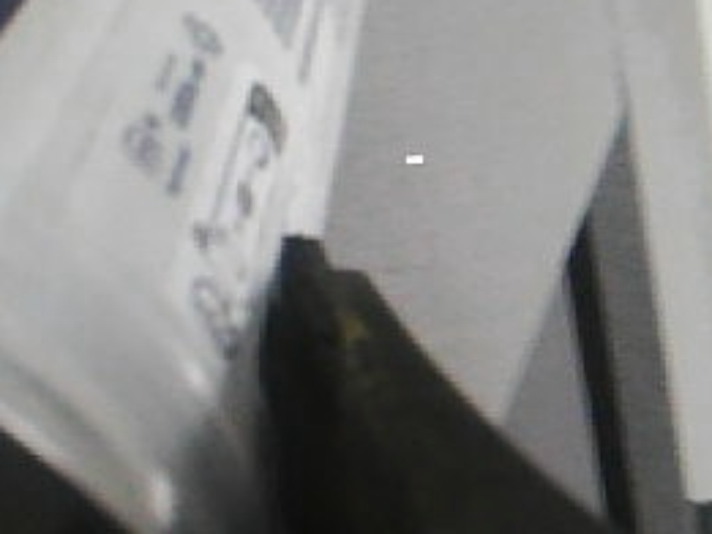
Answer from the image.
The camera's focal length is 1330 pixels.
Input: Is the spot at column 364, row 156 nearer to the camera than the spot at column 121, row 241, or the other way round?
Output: the spot at column 121, row 241
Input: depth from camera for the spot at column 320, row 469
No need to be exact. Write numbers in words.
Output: four inches
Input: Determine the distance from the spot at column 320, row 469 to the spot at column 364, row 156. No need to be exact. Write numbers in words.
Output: eleven inches
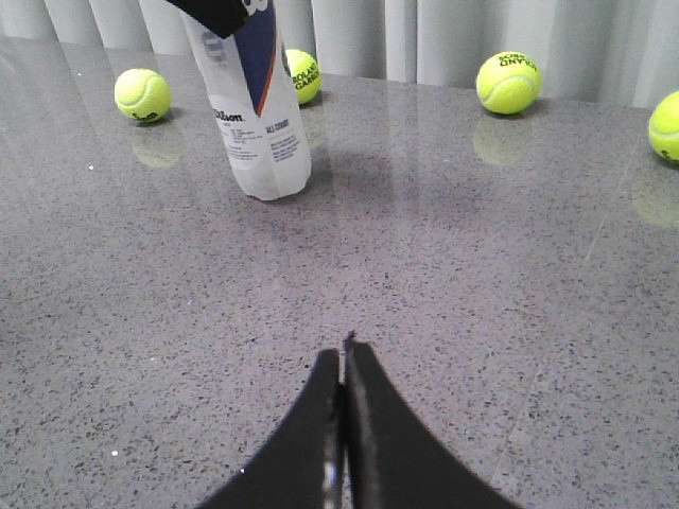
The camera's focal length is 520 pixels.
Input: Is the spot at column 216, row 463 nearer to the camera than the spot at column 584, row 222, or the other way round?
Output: the spot at column 216, row 463
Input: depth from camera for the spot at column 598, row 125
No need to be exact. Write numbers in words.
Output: twenty-two inches
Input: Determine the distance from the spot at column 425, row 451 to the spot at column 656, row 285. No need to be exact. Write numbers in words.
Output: thirteen inches
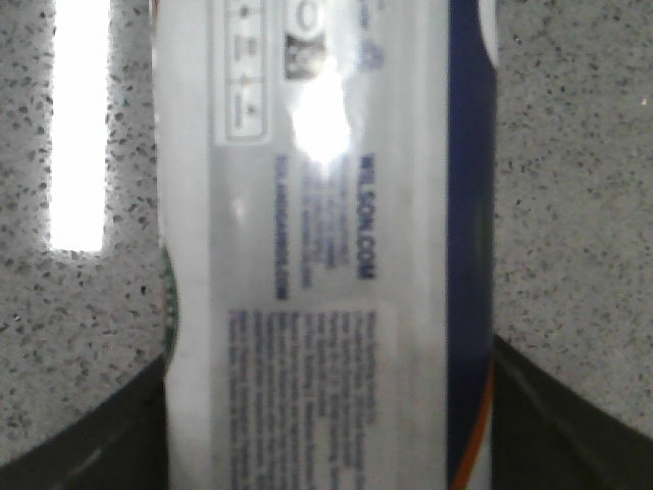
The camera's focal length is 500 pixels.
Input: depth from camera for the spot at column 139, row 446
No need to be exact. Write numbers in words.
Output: three inches
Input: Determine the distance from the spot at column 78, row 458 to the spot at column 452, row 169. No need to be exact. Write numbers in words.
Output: three inches
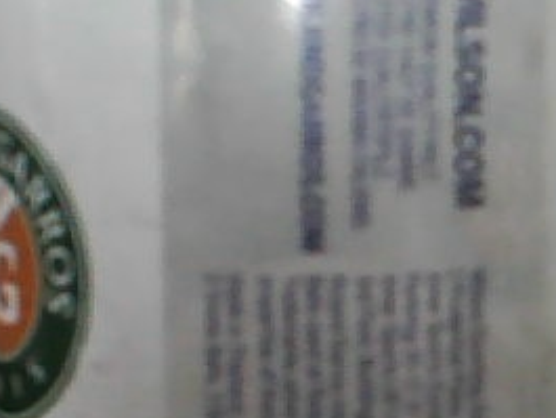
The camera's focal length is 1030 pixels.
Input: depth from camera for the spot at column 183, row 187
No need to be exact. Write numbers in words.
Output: three inches
